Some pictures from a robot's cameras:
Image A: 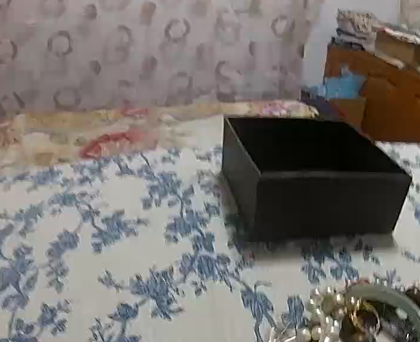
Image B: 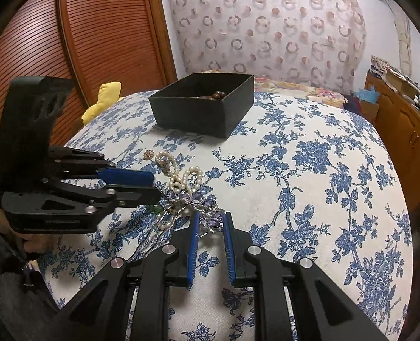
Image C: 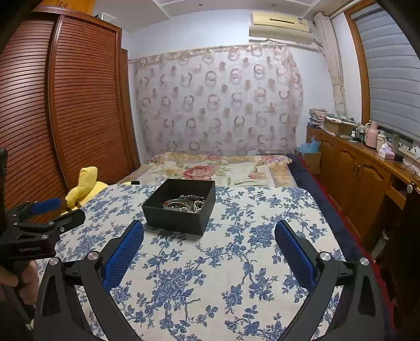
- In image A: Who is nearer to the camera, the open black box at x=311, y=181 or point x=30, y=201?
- the open black box at x=311, y=181
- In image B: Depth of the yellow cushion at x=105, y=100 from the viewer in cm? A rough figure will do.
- 57cm
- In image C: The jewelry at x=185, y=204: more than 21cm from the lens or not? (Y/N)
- Y
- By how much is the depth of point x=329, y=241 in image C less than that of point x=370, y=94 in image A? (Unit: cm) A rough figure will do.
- 165cm
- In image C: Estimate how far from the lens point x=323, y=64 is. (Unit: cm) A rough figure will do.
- 141cm
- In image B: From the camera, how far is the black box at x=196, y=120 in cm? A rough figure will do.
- 22cm
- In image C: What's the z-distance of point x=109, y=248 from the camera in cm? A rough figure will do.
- 7cm
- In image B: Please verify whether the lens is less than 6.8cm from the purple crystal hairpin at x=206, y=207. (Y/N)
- N
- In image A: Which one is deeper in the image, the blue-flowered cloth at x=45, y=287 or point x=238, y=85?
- point x=238, y=85
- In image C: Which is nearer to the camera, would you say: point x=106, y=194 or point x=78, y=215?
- point x=78, y=215
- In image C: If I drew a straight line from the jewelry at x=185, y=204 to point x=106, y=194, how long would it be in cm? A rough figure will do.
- 31cm
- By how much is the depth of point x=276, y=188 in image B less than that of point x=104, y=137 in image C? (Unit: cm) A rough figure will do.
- 87cm
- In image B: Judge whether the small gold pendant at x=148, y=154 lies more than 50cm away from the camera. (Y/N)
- N
